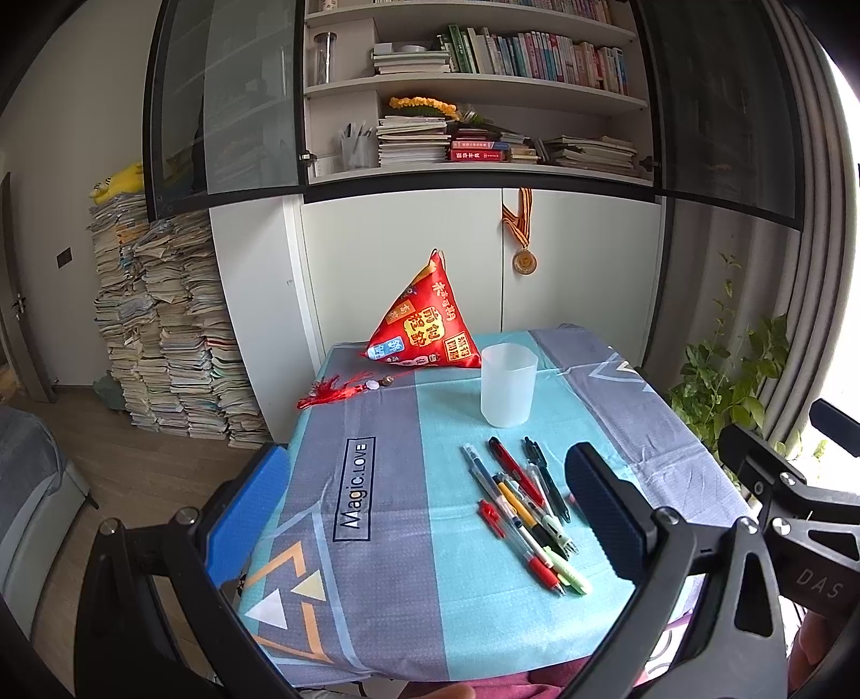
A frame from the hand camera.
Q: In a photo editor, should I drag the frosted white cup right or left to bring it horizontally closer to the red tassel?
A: left
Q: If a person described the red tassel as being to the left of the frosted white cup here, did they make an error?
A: no
